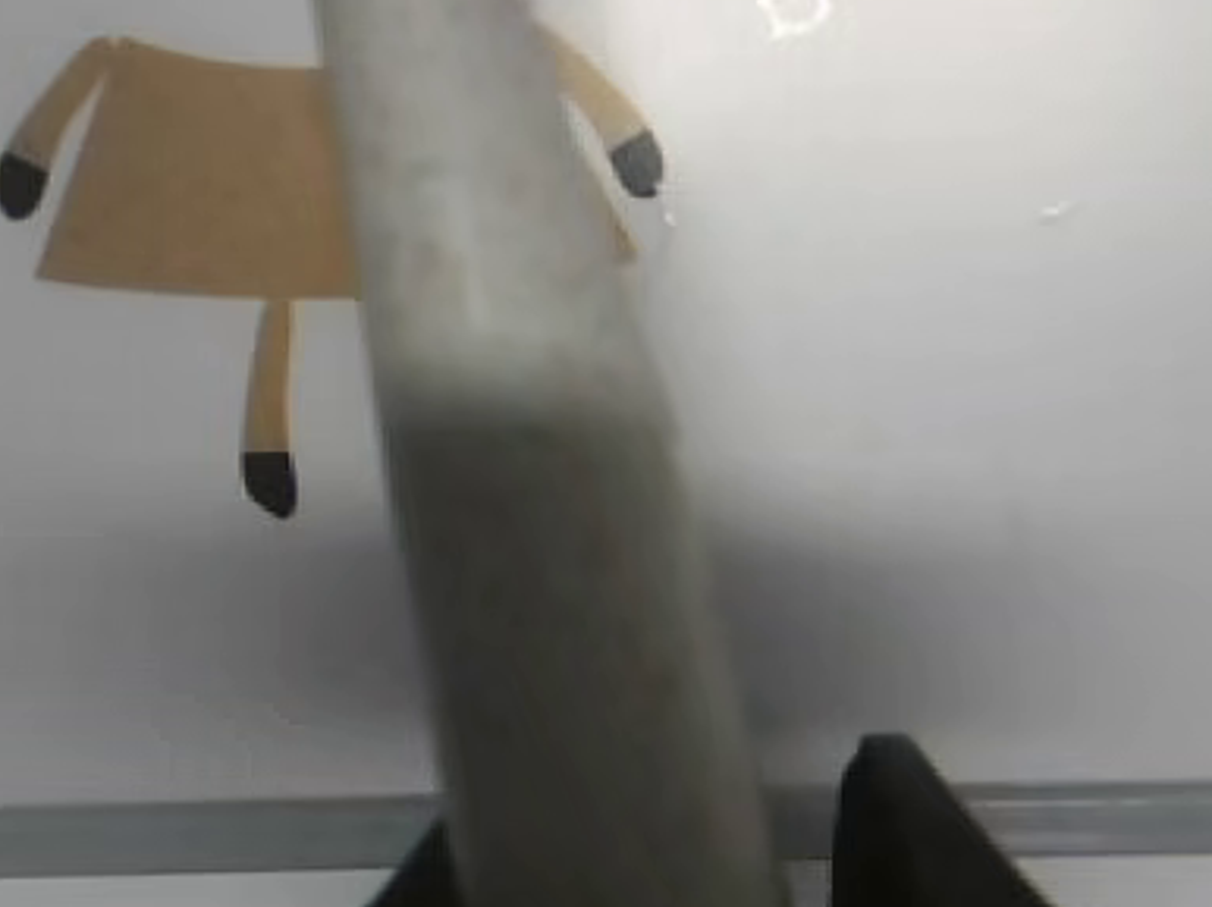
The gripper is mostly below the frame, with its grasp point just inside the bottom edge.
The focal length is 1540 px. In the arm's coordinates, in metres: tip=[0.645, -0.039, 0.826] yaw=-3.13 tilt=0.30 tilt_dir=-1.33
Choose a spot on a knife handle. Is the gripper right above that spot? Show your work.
Knife handle: pixel (601, 795)
Where the gripper would land: (698, 868)
Gap right in the picture ≈ -0.003 m
Gap up in the picture ≈ 0.016 m
Picture right, in the arm's axes = (cos(yaw), sin(yaw)) = (cos(-3.13), sin(-3.13)) = (-1.000, -0.012)
Picture up, in the arm's axes = (-sin(yaw), cos(yaw)) = (0.012, -1.000)
Move = gap right · picture right + gap up · picture up = -0.003 · (-1.000, -0.012) + 0.016 · (0.012, -1.000) = (0.003, -0.016) m
Target = tip + move = (0.645, -0.039) + (0.003, -0.016) = (0.648, -0.055) m
Distance to move = √(0.003² + (-0.016)²) = 0.016 m
Lined up (within 0.02 m)? 0.016 < 0.02, so yes
